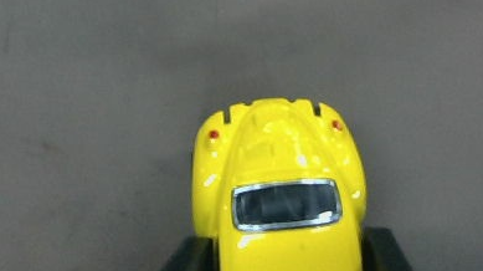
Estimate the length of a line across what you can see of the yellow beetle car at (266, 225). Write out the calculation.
Actual size ≈ 4.3 cm
Opposite edges: (195, 225), (360, 225)
Apparent size = 360 − 195 = 165 px
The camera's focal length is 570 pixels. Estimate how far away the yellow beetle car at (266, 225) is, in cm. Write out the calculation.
Distance = focal length × actual size / apparent size = 570 × 4.3 / 165 = 14.9 cm
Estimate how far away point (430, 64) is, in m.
0.185
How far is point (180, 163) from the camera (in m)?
0.182
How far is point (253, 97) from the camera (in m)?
0.181
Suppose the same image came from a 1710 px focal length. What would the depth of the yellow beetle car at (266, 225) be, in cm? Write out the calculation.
Distance = focal length × actual size / apparent size = 1710 × 4.3 / 165 = 44.6 cm
